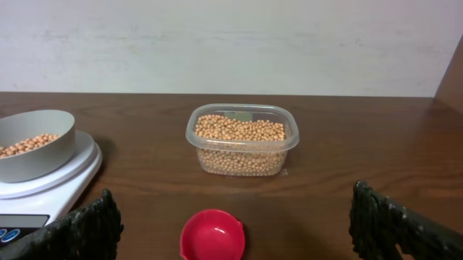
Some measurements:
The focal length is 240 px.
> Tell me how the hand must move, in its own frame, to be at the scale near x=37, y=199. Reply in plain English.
The hand-frame displacement from the fingertips to the scale near x=37, y=199 is 0.23 m to the left, 0.12 m down and 0.15 m forward.
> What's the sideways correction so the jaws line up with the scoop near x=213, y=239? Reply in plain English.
The left/right gap between the gripper fingers and the scoop near x=213, y=239 measures 0.02 m to the left.
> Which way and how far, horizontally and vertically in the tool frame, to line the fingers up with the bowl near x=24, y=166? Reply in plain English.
To center the bowl near x=24, y=166 on the tool axis, the gripper moves 0.24 m to the left and 0.08 m down.
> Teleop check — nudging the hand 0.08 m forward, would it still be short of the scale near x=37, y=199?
yes
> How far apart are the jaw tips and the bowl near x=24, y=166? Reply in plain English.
From the fingertips, the distance to the bowl near x=24, y=166 comes to 0.29 m.
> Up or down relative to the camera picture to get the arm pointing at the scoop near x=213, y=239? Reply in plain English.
In the gripper's camera frame, the direction toward the scoop near x=213, y=239 is down.
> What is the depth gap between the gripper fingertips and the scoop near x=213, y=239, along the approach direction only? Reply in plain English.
Measured along the approach axis, the fingertips are short of the scoop near x=213, y=239 by 0.11 m.
